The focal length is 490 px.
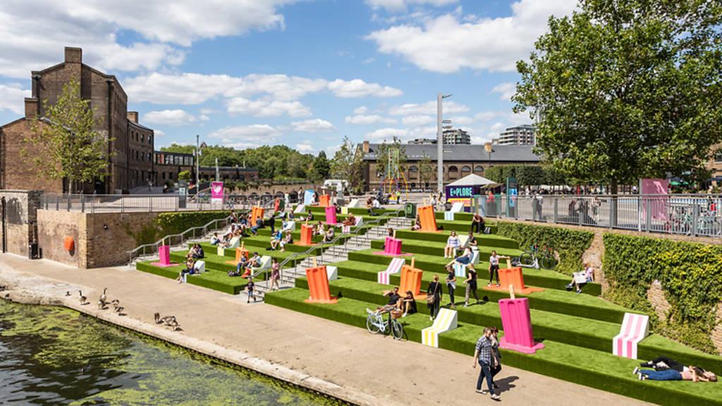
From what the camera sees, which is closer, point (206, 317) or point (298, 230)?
point (206, 317)

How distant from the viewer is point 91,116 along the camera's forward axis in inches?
1807

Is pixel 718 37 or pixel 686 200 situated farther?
pixel 718 37

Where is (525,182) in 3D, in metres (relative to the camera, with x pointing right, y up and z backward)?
(25.30, 3.09, -75.81)

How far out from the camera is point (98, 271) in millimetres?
28984

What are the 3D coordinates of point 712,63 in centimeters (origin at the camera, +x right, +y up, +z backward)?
(1323, 524, -1858)

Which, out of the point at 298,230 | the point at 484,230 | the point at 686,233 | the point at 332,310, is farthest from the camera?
the point at 298,230

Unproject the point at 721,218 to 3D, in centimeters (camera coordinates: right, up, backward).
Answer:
(1002, -42, -1370)

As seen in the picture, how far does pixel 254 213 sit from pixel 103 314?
15.4 metres

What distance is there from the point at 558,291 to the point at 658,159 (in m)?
6.76

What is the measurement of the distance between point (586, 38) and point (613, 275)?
979 centimetres

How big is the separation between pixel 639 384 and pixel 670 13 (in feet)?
52.9

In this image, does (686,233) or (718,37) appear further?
(718,37)

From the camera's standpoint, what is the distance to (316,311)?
18172mm

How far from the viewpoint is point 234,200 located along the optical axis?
130 ft

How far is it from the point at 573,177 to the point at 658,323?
28.2 ft

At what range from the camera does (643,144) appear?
66.1ft

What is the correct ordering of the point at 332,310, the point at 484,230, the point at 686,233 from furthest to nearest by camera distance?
the point at 484,230, the point at 332,310, the point at 686,233

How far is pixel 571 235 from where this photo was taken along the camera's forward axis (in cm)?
1905

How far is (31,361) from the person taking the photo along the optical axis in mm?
14289

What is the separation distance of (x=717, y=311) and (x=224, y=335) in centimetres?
1420

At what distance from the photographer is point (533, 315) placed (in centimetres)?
1553

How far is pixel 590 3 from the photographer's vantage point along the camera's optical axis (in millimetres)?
20906
